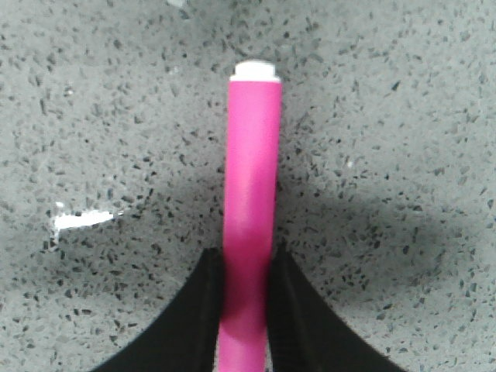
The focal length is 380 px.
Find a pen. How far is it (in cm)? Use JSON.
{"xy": [251, 218], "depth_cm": 10.1}
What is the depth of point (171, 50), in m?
0.119
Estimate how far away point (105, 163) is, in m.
0.122
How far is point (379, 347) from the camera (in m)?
0.138
